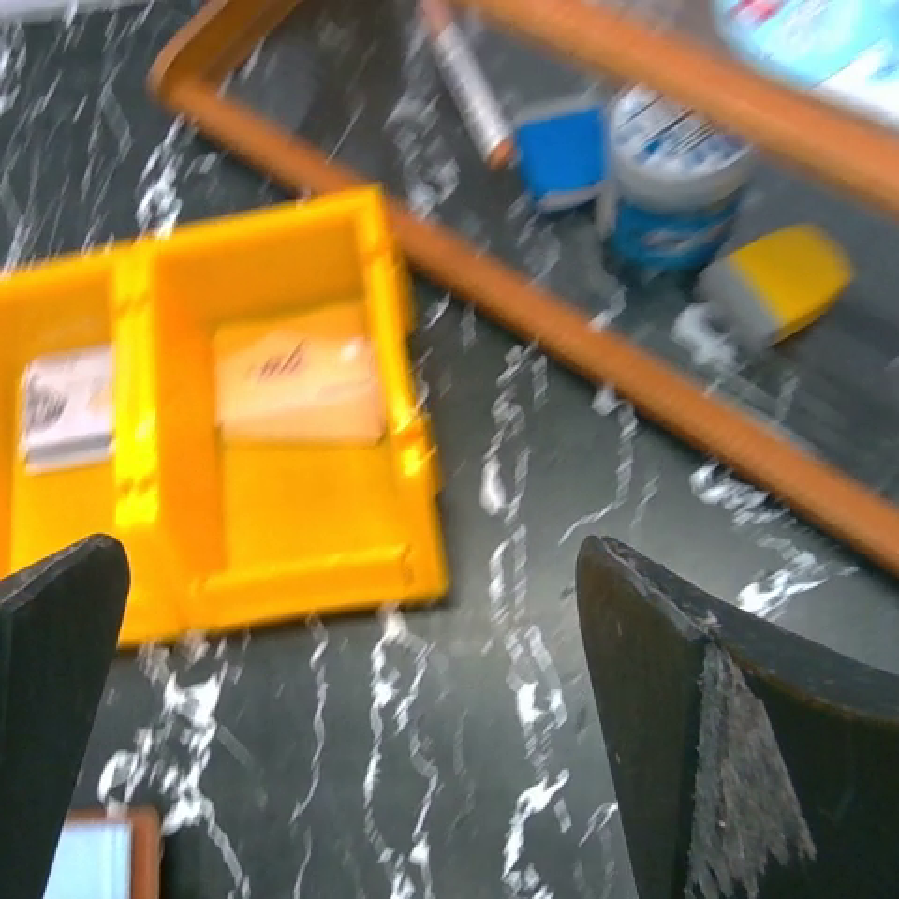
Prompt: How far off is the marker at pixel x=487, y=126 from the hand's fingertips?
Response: about 344 mm

